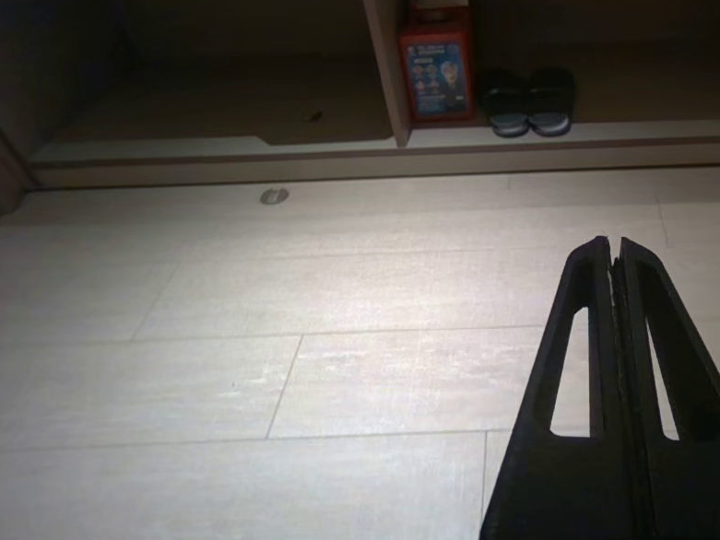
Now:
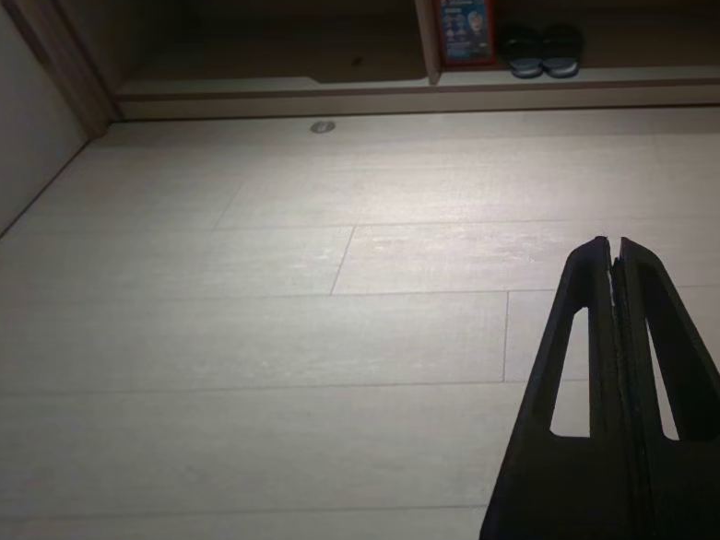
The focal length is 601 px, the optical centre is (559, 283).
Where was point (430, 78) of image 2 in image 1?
[398, 138]
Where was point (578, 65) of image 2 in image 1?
[570, 121]
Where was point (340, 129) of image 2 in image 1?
[294, 199]
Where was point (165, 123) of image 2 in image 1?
[90, 192]
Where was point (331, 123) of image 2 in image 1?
[284, 191]
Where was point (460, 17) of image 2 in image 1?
[432, 67]
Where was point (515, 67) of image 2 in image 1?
[497, 125]
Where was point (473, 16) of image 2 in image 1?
[446, 66]
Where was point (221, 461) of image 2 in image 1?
out of view
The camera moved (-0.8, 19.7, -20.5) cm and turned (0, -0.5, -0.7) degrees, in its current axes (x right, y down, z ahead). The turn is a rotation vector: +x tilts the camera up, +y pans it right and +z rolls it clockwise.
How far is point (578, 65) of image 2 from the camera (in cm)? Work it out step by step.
Match in image 1: (570, 121)
Lens distortion: small
Without the rotation = (570, 121) rotated by (0, 0.5, 0.7) degrees = (577, 121)
Parallax in y = 121 − 65 = 56 px
Pixels from centre = 121 − 283 = -162 px
Depth = (focal length × move down − pixels from centre × move ahead) / parallax = (601 × 19.7 − (-162) × (-20.5)) / 56 = (11839.7 − 3321) / 56 = 8518.7 / 56 = 152.1 cm
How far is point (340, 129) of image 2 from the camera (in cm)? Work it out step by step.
Match in image 1: (294, 199)
Lens distortion: small
Without the rotation = (294, 199) rotated by (0, 0.5, 0.7) degrees = (301, 196)
Parallax in y = 196 − 129 = 67 px
Pixels from centre = 196 − 283 = -87 px
Depth = (focal length × move down − pixels from centre × move ahead) / parallax = (601 × 19.7 − (-87) × (-20.5)) / 67 = (11839.7 − 1783.5) / 67 = 10056.2 / 67 = 150.1 cm
